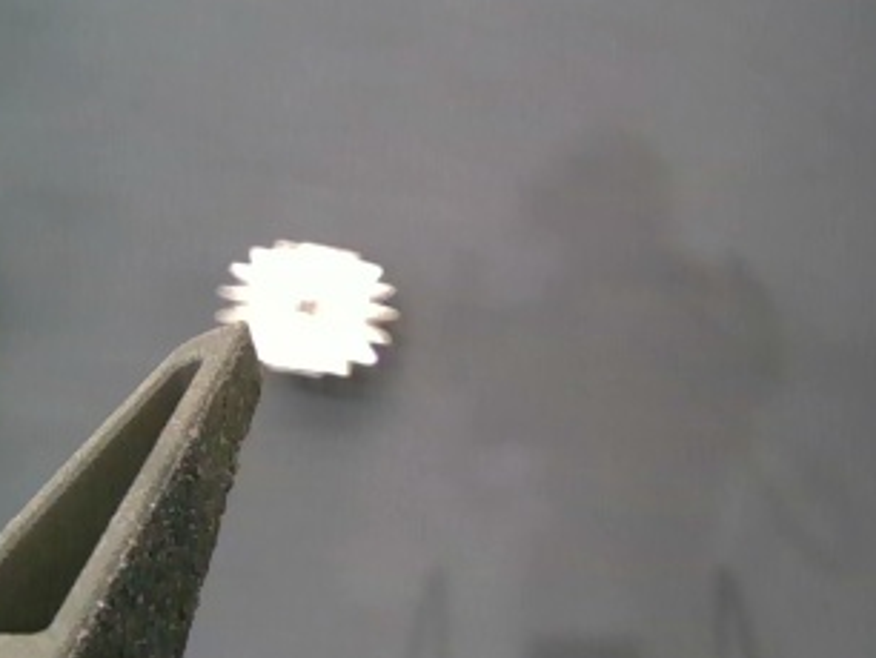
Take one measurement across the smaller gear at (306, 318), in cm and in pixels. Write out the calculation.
Physical size ~ 4.9 cm
Edge pixels: (300, 374), (316, 243)
Size in pixels = sqrt((316 - 300)**2 + (374 - 243)**2) = 132 px
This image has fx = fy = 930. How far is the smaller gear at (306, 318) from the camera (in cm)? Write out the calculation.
Distance = focal length * physical size / size in pixels = 930 * 4.9 / 132 = 34.5 cm
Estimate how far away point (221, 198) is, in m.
0.38
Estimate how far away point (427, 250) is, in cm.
37.4
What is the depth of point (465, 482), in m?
0.35
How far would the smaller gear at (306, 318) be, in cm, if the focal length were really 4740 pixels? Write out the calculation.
Distance = focal length * physical size / size in pixels = 4740 * 4.9 / 132 = 176.0 cm
